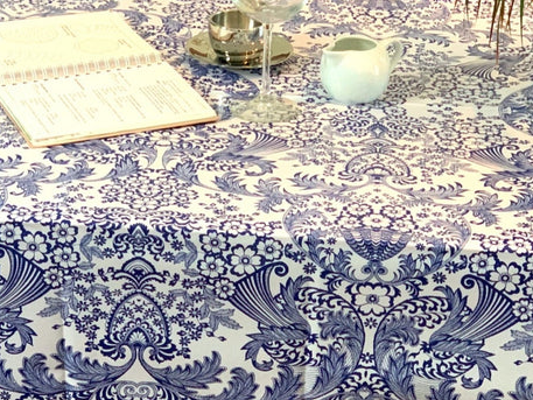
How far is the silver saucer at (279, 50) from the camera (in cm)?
140.0
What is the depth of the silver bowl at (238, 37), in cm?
140.6
